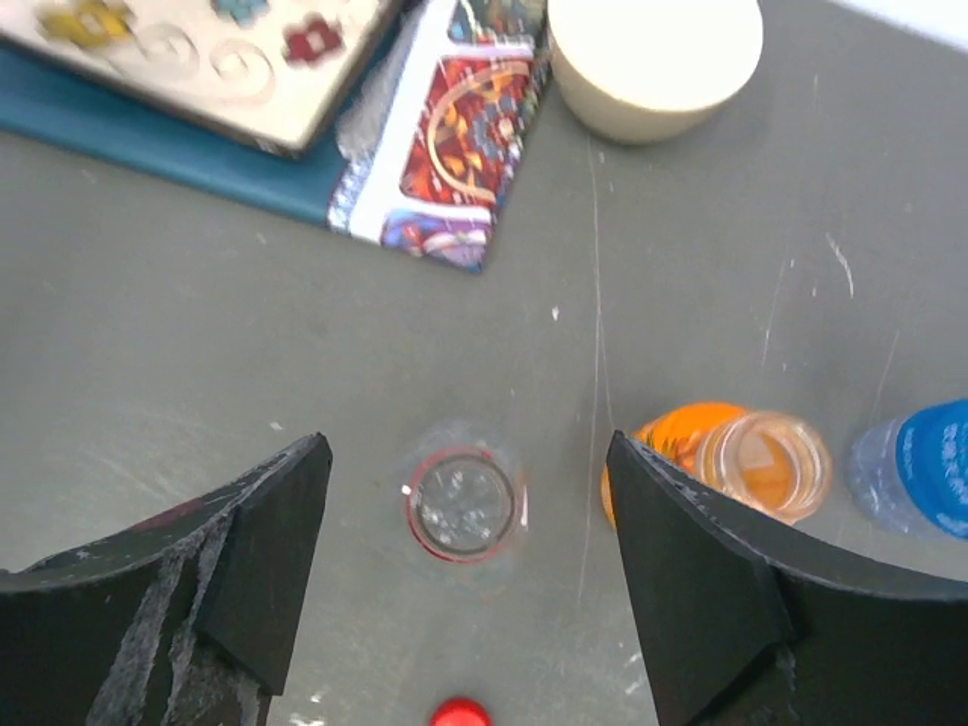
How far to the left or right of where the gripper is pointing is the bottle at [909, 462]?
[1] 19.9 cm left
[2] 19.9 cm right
[2] 19.9 cm right
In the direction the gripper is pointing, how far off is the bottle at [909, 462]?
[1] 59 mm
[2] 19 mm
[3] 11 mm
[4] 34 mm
[1] 59 mm
